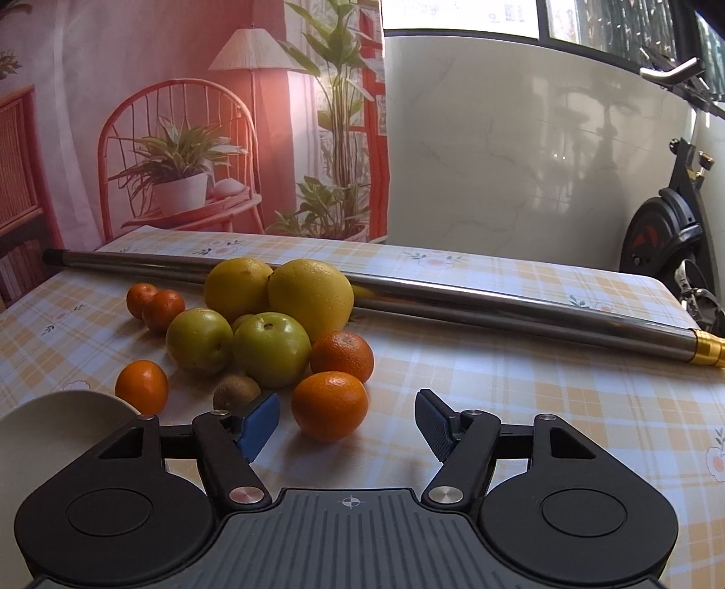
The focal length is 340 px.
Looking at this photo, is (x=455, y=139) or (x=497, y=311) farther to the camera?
(x=455, y=139)

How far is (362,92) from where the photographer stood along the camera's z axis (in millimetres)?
906

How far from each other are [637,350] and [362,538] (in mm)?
271

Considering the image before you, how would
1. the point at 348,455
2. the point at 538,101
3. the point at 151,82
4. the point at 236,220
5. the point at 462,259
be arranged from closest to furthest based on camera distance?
the point at 348,455 → the point at 462,259 → the point at 151,82 → the point at 236,220 → the point at 538,101

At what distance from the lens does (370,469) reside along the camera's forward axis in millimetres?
156

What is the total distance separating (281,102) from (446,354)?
2.759 ft

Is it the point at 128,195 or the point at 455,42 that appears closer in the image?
the point at 128,195

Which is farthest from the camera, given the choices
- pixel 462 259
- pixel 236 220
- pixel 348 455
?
pixel 236 220

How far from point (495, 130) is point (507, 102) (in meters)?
0.12

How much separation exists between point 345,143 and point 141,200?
62.2 cm

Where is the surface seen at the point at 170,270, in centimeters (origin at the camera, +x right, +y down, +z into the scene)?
(-19.5, -5.1, 33.4)

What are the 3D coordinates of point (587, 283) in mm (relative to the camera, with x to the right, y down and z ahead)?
(268, -37, 307)

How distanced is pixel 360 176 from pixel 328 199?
14.2 centimetres

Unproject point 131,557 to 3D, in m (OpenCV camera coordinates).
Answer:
(-0.034, 0.038, 0.035)

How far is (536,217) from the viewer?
3.722 ft

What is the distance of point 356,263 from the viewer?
14.22 inches

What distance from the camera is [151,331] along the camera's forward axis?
268 millimetres

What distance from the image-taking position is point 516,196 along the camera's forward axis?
1123mm

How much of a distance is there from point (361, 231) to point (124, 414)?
105.9cm

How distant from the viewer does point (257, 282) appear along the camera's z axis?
0.24 meters

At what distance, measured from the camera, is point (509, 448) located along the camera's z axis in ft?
0.27

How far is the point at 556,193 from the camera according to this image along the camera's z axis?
1057mm
